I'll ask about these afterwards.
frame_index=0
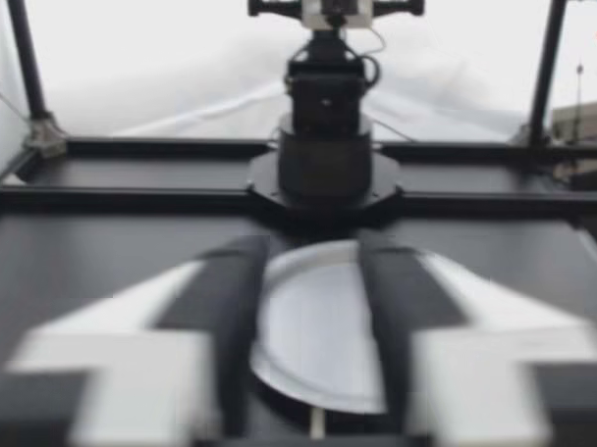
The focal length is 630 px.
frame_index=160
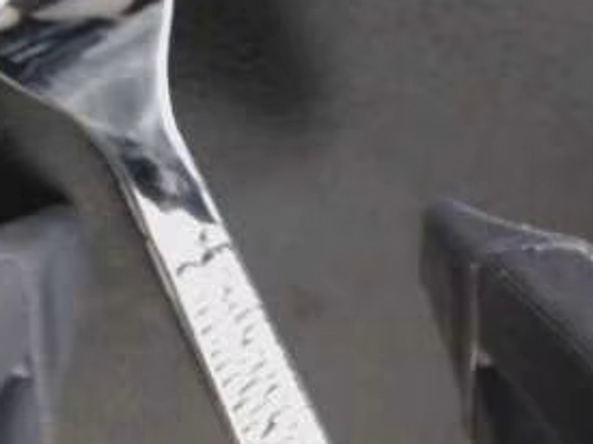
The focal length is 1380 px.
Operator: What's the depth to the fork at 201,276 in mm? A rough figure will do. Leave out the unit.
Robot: 171
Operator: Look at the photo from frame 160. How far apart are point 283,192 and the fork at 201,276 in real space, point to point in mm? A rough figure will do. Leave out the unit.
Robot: 15
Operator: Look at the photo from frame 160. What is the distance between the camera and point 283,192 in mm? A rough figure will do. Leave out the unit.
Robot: 170
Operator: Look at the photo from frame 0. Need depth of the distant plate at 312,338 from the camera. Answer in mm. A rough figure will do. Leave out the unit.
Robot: 562
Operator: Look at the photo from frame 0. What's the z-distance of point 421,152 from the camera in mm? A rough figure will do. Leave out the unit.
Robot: 904
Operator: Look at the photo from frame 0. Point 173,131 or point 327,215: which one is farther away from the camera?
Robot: point 173,131
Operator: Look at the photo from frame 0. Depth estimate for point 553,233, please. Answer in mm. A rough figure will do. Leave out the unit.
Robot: 719
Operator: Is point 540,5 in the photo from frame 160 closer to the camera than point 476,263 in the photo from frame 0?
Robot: yes
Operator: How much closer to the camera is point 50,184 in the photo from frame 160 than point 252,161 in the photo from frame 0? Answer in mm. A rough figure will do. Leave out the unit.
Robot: 667
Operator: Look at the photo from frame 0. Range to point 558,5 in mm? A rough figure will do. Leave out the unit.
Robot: 802
